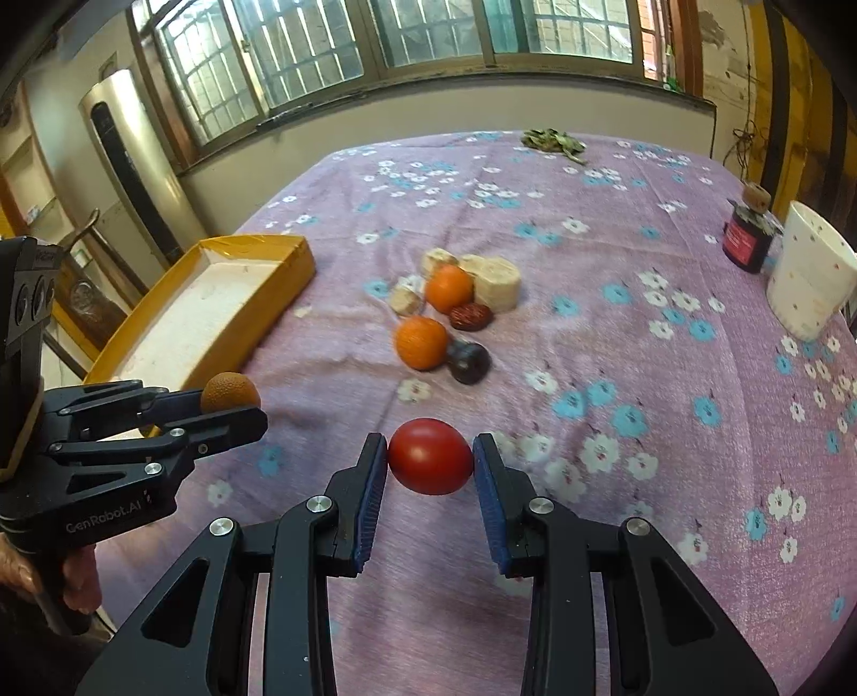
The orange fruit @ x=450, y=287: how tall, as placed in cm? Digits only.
2.8
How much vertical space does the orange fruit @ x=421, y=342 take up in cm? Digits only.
2.6
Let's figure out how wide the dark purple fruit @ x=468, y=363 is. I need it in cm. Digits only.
2.7
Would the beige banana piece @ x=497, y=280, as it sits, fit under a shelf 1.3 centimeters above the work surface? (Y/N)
N.
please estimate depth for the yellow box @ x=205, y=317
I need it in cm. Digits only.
31.8
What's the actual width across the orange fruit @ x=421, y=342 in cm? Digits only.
3.3
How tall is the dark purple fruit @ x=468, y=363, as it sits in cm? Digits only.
1.6
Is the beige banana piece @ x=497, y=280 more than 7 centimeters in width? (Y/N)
N.
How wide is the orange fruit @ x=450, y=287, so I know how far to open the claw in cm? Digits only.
3.3
